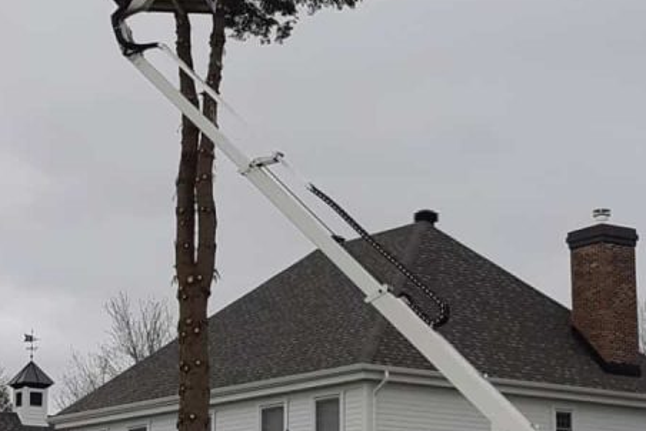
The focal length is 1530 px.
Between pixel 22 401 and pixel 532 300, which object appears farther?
pixel 22 401

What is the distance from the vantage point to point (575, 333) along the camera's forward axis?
30965 mm

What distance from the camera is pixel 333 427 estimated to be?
2745 cm

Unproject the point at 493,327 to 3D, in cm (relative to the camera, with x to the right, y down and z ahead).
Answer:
(333, 219, 2997)

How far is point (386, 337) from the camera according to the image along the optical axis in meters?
27.5

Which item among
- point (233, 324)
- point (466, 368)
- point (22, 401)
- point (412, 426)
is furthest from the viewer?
point (22, 401)

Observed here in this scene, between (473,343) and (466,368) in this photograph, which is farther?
(473,343)

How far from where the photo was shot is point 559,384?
28.8 m

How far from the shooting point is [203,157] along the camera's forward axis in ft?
68.1

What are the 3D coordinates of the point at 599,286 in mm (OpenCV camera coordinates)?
(5386, 1379, 30013)

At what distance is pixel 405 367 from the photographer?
2692cm

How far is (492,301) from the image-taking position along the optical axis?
102ft

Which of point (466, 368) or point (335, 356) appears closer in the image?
point (466, 368)

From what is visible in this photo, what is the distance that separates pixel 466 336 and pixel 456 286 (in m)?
1.84

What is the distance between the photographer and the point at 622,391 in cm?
2960

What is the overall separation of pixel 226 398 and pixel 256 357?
3.47ft

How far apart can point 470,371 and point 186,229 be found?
28.1 ft

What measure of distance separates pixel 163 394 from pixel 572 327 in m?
8.41

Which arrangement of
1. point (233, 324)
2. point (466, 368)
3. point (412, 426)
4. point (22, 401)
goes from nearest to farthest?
1. point (466, 368)
2. point (412, 426)
3. point (233, 324)
4. point (22, 401)

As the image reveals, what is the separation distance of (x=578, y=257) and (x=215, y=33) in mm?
11507

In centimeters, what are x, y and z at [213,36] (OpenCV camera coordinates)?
(-153, -251, 2149)

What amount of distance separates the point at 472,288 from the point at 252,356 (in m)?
4.69

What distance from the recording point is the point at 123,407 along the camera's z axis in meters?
32.1
